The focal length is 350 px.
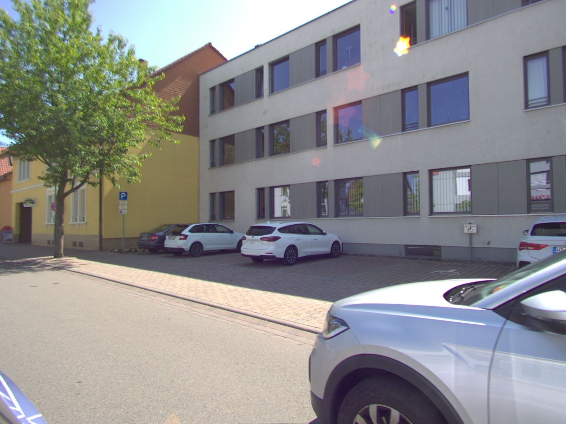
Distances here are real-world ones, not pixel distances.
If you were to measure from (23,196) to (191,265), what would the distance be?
2343cm

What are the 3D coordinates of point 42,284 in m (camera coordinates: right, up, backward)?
(-5.96, -1.75, -8.80)

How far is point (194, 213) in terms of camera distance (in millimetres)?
22674

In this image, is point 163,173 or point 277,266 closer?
point 277,266

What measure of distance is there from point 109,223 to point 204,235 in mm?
6644

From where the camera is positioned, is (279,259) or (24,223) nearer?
(279,259)

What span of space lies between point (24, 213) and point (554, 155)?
3564 cm

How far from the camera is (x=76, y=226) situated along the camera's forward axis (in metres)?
20.6

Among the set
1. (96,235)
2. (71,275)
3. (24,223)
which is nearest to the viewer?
(71,275)

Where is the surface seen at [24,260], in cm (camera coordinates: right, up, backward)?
(-1151, -212, -1578)

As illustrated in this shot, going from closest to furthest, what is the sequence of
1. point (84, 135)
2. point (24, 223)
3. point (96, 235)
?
point (84, 135) < point (96, 235) < point (24, 223)

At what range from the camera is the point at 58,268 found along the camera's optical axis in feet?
41.0

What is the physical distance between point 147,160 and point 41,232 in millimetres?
11090

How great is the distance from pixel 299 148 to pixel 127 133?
7812 mm

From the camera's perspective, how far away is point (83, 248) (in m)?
20.2

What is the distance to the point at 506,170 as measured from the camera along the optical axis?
1157 cm

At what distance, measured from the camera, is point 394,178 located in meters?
14.1

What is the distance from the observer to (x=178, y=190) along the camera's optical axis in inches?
860

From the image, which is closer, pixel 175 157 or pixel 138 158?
pixel 138 158

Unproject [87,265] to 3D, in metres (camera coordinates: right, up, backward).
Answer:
(-7.11, -1.90, -12.92)

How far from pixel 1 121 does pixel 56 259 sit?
18.9 ft

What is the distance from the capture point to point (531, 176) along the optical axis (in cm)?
1130

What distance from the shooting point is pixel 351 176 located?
15409 mm
